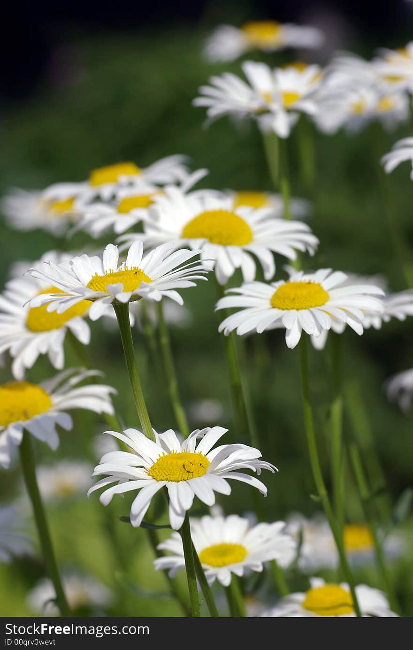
From the surface at (254, 216), how far is the daisy flower seen at (223, 232)?
My estimate is 1.0in.
How far back from the lens is the yellow pollen disc seen at (219, 228)?
14.6in, roughly.
Please report the distance between the lens and the daisy flower seen at (223, 232).
It's about 14.6in away.
Which sits further from the lens, the surface at (164, 474) or the surface at (254, 216)?
The surface at (254, 216) is deeper.
please estimate depth for the surface at (77, 327)
I'd say 14.4in.
